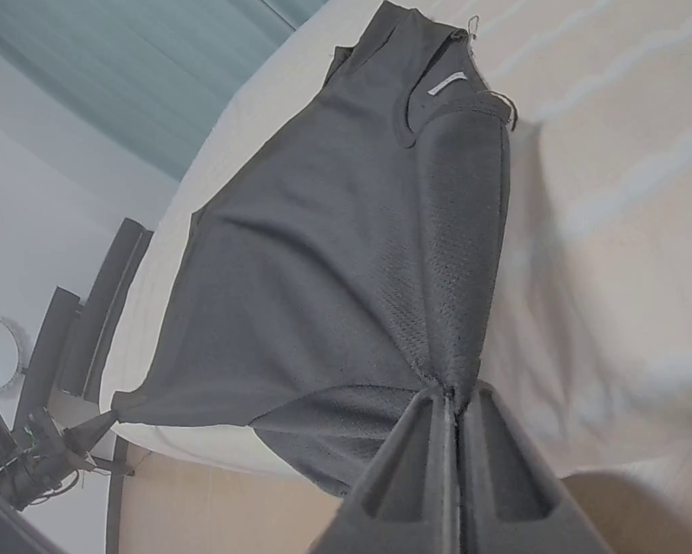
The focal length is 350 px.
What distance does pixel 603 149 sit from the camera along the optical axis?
0.414 ft

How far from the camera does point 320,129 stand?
1.239ft

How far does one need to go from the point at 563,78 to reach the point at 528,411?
0.616ft

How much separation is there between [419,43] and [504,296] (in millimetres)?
288

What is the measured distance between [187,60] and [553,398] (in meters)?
2.326

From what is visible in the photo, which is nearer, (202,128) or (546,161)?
(546,161)

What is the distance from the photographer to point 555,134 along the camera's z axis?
15.2 centimetres

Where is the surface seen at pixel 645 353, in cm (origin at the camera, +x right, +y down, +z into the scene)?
(10.3, 3.3, 9.6)

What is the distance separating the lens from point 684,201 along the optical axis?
0.298 ft

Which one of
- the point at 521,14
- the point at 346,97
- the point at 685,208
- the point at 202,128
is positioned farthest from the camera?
the point at 202,128

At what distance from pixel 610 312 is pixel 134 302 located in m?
1.068

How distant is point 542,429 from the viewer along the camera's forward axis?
5.00 inches

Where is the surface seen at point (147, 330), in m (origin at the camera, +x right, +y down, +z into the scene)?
(-0.406, 0.118, 0.708)

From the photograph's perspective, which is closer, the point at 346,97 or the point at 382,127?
the point at 382,127

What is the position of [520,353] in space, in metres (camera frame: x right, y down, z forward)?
(0.072, 0.035, 0.136)

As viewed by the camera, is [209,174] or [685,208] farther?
[209,174]

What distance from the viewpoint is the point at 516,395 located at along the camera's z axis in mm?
135

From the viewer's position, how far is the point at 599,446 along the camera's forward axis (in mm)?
117

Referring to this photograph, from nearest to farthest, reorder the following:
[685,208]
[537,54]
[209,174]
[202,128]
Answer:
[685,208] < [537,54] < [209,174] < [202,128]

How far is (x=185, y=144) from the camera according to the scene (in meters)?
2.361

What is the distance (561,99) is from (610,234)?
96 millimetres

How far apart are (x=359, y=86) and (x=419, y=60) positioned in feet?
0.291

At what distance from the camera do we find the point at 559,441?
12.5cm
